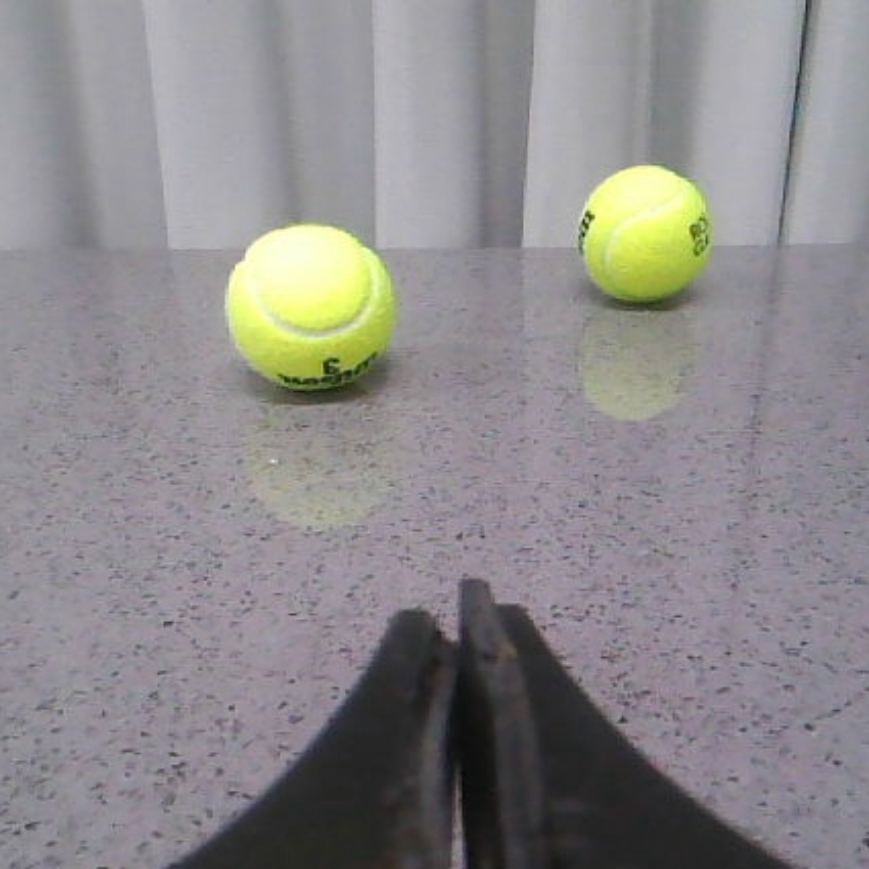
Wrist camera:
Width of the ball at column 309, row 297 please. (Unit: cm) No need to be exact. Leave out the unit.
7
